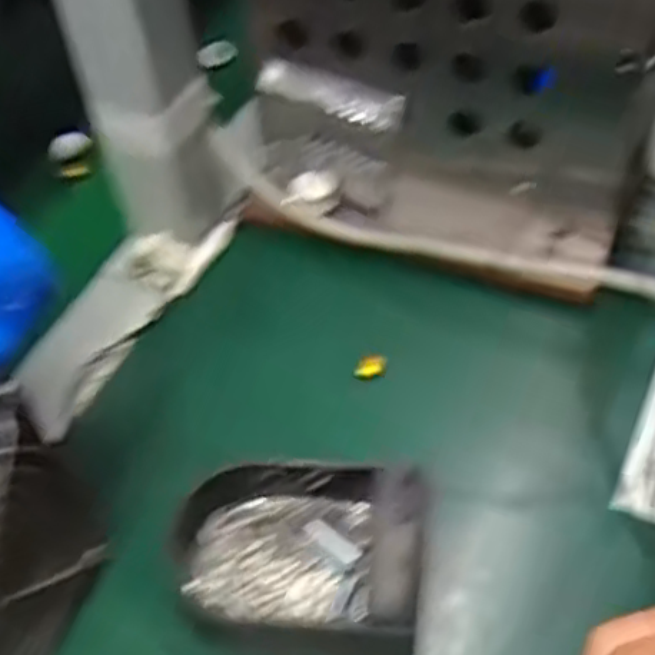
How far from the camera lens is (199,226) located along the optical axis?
540 millimetres

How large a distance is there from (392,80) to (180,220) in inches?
5.22

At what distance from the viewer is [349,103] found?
468 millimetres

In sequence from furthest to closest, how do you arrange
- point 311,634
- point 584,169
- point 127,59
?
point 584,169 → point 127,59 → point 311,634

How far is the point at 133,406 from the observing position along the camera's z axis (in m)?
0.443

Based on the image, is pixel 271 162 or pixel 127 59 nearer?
pixel 127 59

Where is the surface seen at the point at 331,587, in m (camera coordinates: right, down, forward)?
(0.001, 0.102, 0.356)

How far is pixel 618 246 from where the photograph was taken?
509mm

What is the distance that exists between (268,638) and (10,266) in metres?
0.158

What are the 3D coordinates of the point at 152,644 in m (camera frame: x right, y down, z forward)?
(-0.067, 0.120, 0.344)

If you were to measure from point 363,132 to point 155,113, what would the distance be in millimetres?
102

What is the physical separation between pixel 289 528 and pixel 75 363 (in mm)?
147

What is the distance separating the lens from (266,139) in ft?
1.711

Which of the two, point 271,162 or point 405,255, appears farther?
point 271,162

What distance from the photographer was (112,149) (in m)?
0.472

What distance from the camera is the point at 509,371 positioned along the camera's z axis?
450 mm

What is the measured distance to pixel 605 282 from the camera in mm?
434

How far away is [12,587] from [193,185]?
26.9 centimetres

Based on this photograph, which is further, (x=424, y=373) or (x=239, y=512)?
(x=424, y=373)

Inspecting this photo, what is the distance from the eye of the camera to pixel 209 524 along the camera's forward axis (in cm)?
37.7

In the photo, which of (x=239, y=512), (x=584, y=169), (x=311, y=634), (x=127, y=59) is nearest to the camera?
(x=311, y=634)

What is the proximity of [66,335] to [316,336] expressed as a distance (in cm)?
12.3

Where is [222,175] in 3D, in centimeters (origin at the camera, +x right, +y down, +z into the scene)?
(-5.8, -8.3, 51.5)
